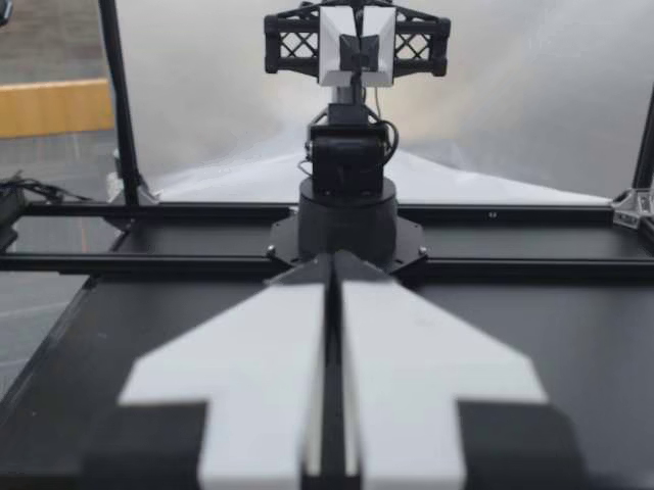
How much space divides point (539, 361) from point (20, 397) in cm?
45.9

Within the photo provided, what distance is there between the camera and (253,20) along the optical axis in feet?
3.039

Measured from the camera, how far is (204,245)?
81.8 centimetres

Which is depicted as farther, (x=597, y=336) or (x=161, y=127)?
(x=161, y=127)

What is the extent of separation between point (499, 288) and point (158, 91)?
0.568m

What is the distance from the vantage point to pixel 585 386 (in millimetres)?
554

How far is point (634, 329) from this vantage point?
63.1 centimetres

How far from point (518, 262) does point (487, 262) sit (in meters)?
0.034

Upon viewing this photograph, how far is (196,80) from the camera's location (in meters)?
0.953

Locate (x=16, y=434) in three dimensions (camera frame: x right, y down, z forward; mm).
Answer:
(-248, 145, 524)

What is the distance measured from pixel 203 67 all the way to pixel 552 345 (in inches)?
24.69

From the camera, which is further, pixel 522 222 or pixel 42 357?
pixel 522 222

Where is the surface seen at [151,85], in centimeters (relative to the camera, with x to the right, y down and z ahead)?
(-25.0, -24.7, 94.5)

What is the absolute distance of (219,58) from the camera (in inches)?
37.17

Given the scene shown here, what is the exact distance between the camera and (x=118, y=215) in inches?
35.88

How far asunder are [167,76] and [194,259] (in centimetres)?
33.9

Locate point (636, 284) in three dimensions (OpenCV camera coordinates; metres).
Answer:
(0.339, 0.032, 0.706)

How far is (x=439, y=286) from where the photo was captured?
2.327 ft

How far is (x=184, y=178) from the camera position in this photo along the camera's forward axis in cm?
102.1

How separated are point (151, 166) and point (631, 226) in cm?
68.9

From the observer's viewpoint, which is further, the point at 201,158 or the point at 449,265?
the point at 201,158
